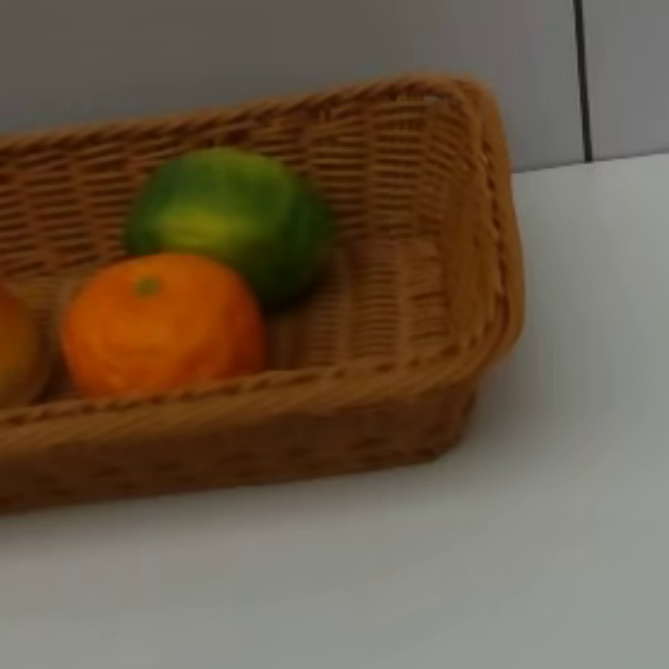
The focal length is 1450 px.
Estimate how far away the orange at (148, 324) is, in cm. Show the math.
Physical size ≈ 7.3 cm
Endpoints: (61, 339), (258, 306)
Size in pixels = √((258 - 61)² + (339 - 306)²) = 200 px
Depth = focal length × physical size / size in pixels = 1450 × 7.3 / 200 = 52.9 cm
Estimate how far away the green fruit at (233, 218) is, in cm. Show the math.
Physical size ≈ 7.6 cm
Endpoints: (147, 184), (328, 256)
Size in pixels = √((328 - 147)² + (256 - 184)²) = 195 px
Depth = focal length × physical size / size in pixels = 1450 × 7.6 / 195 = 56.5 cm
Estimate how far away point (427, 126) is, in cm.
60.0
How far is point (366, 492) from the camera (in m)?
0.544
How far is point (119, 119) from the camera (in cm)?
63.3
